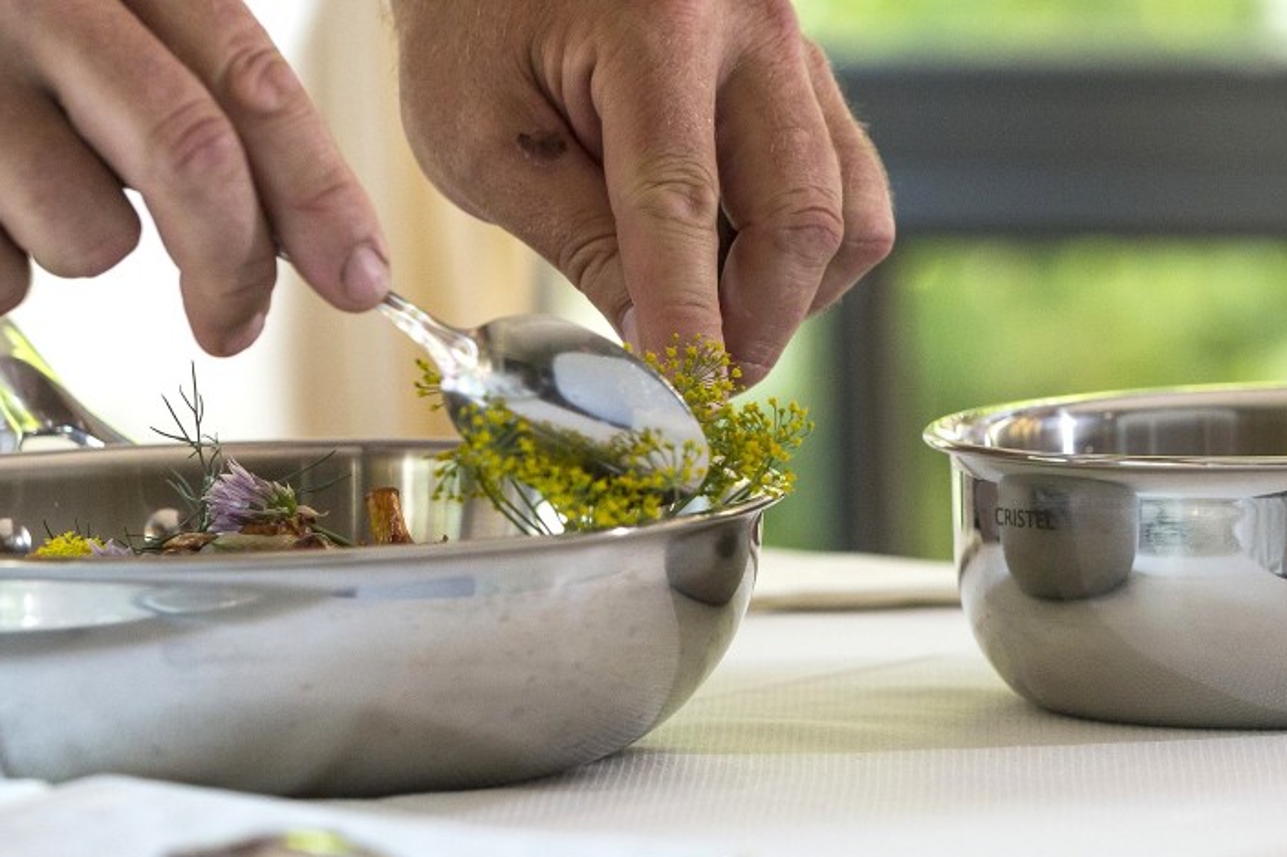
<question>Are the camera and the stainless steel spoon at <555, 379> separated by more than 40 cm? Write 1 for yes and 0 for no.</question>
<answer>1</answer>
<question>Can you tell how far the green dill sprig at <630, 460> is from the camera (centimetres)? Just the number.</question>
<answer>81.3</answer>
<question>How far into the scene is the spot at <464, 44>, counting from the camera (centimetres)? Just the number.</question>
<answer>105.3</answer>
